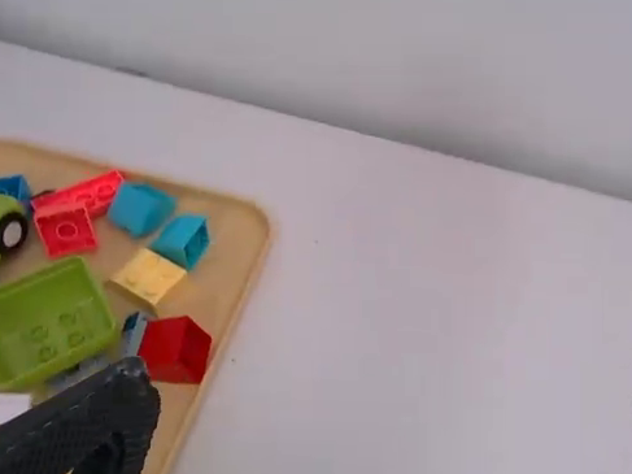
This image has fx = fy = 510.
Let me know if the blocks located at <175, 348> or the wooden tray located at <243, 252> is nearer to the fingertips. Tell me briefly. Answer: I'd say the blocks.
